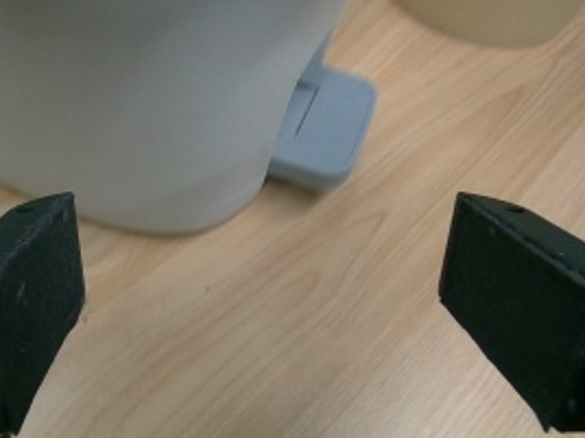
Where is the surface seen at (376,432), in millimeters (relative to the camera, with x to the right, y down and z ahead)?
(30, 78, 175)

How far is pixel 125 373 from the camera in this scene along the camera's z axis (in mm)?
169

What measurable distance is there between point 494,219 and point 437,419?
0.385ft

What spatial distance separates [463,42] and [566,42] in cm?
7.7

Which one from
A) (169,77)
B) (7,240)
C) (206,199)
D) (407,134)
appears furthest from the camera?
(407,134)

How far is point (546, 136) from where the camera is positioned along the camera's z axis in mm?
291

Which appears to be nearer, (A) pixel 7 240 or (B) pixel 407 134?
(A) pixel 7 240

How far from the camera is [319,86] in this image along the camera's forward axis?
0.230 m

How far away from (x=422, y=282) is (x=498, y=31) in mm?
200

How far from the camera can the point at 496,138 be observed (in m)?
0.282

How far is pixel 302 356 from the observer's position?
0.611 ft

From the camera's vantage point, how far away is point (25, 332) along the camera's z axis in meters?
0.074

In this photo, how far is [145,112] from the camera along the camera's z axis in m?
0.142

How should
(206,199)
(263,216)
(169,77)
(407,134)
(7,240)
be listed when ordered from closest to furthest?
1. (7,240)
2. (169,77)
3. (206,199)
4. (263,216)
5. (407,134)

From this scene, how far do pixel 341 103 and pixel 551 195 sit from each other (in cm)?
12.4

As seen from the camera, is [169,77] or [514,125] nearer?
[169,77]

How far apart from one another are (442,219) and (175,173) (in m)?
0.135

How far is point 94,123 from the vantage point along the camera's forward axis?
147mm

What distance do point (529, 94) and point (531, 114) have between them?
0.73 inches

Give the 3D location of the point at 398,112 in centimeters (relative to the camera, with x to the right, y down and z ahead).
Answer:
(5.9, -6.1, 28.1)

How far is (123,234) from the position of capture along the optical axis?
20.2cm

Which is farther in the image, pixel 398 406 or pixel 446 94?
pixel 446 94

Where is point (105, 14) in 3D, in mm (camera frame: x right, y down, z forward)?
(-44, -49, 109)
